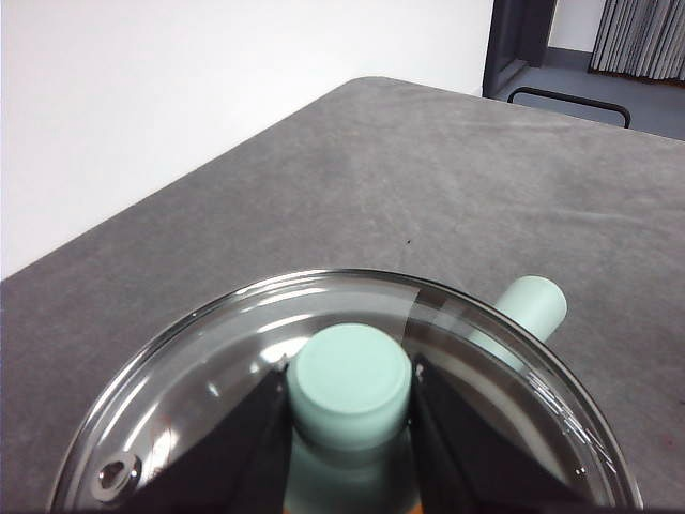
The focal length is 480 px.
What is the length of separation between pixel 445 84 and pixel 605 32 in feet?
7.324

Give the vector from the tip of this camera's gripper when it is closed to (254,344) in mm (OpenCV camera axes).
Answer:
(-38, 4, 65)

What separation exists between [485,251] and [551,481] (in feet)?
1.347

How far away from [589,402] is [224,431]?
121mm

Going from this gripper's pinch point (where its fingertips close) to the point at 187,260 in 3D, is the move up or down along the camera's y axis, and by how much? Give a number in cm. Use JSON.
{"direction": "up", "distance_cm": 2.7}

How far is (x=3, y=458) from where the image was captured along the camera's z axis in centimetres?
31.4

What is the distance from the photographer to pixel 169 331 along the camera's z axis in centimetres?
17.8

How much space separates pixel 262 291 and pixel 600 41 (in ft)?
10.732

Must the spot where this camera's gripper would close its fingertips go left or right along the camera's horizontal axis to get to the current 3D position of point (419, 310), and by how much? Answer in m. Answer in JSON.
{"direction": "right", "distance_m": 0.026}

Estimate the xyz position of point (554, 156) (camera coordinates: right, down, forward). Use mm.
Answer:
(252, -124, 601)

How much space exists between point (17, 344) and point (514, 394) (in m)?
0.389

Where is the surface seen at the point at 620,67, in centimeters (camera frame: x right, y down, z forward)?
(156.3, -110.1, 283.2)

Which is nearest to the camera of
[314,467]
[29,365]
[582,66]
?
[314,467]

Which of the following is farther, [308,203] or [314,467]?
[308,203]

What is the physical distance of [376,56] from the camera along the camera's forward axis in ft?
2.789

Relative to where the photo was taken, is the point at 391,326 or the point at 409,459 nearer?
the point at 409,459

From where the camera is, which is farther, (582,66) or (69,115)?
(582,66)

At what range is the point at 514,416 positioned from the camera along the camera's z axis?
16.7cm

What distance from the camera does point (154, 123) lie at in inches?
20.75

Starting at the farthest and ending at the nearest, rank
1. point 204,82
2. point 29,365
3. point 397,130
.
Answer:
1. point 397,130
2. point 204,82
3. point 29,365

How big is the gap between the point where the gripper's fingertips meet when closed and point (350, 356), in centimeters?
1.0

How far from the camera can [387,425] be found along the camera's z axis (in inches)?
4.20

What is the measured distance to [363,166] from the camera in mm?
594

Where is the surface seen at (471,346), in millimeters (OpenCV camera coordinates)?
(45, 33, 183)

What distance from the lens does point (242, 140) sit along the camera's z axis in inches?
25.50

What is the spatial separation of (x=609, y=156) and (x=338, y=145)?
13.22 inches

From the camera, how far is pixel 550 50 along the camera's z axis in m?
3.013
